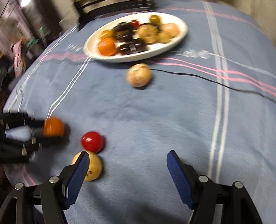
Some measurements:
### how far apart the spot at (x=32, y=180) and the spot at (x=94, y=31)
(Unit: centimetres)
Around 50.8 centimetres.

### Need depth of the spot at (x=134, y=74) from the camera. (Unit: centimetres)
Roughly 20.8 centimetres.

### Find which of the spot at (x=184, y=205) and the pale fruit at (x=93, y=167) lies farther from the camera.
The pale fruit at (x=93, y=167) is farther.

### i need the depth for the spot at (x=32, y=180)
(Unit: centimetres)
16.8 centimetres from the camera.

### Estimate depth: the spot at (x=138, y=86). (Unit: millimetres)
I'd say 215 millimetres.

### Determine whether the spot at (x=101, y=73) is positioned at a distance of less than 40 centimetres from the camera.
yes

